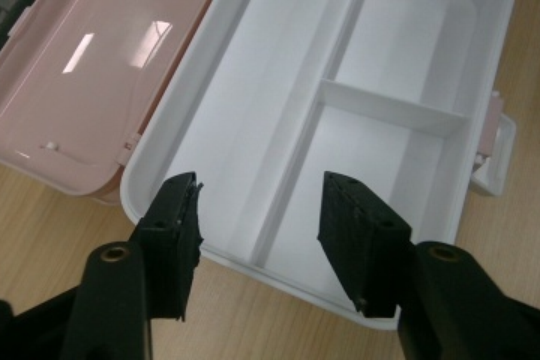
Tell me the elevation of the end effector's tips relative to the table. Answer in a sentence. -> The drop is 0.172 m.
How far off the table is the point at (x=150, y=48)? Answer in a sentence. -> Its height is 0.091 m.
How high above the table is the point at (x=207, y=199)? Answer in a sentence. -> Its height is 0.106 m.
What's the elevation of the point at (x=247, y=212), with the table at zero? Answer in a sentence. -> It's 0.106 m up.
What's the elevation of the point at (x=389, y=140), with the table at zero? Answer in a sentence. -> It's 0.105 m up.
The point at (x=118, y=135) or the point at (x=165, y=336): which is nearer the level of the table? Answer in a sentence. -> The point at (x=165, y=336) is lower.
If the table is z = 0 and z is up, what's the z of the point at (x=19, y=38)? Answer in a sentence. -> Its height is 0.100 m.
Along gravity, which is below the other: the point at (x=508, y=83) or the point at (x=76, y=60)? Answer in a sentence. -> It's the point at (x=508, y=83).
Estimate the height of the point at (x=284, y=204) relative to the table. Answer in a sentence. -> Its height is 0.105 m.
